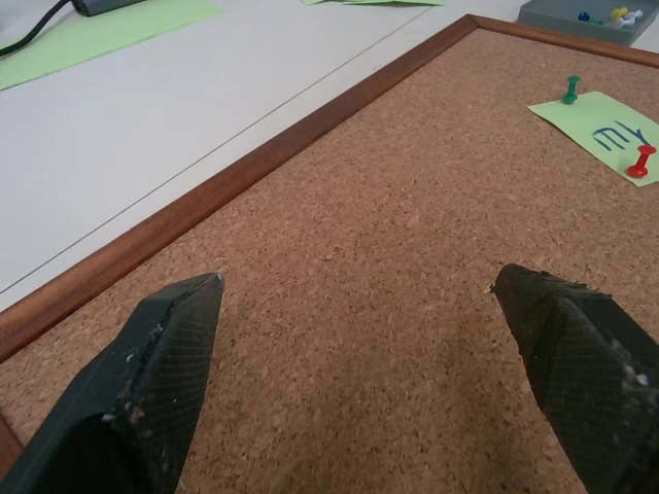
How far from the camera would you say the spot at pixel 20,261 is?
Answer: 172 millimeters
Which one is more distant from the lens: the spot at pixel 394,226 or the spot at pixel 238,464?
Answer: the spot at pixel 394,226
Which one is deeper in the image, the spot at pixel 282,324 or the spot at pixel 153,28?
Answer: the spot at pixel 153,28
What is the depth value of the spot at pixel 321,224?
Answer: 166 millimeters
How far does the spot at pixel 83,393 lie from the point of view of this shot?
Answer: 58 millimeters
